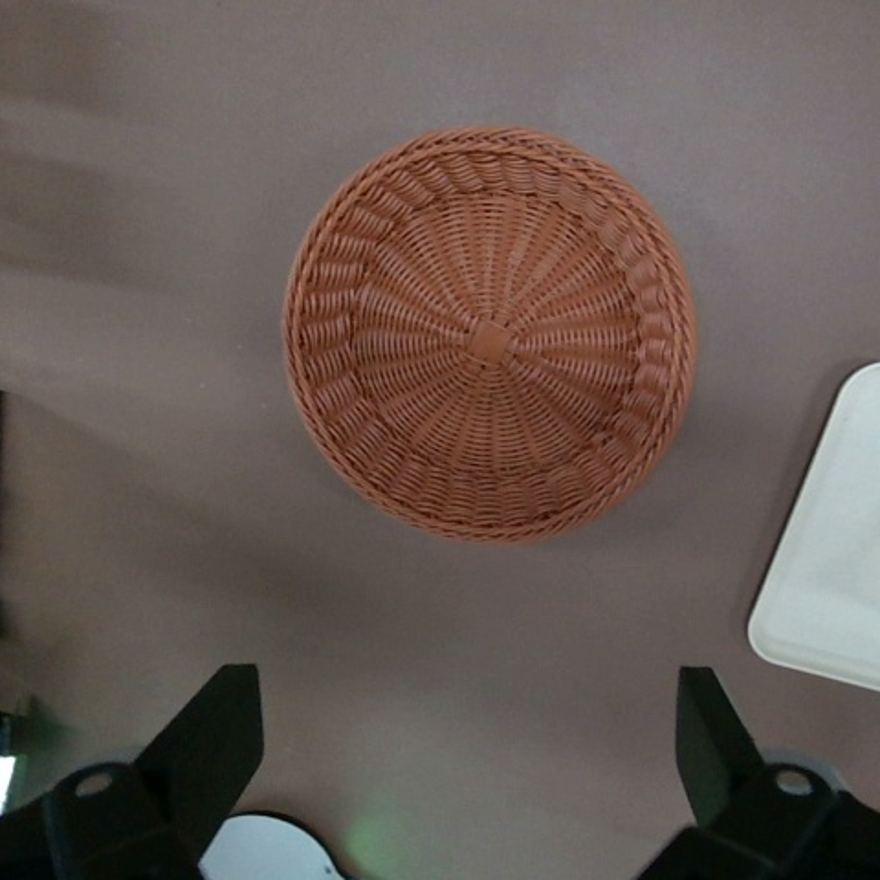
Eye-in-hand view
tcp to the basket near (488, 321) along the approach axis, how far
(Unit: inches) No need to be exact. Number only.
16
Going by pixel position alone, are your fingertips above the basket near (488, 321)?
no
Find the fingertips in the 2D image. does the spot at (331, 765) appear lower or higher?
lower
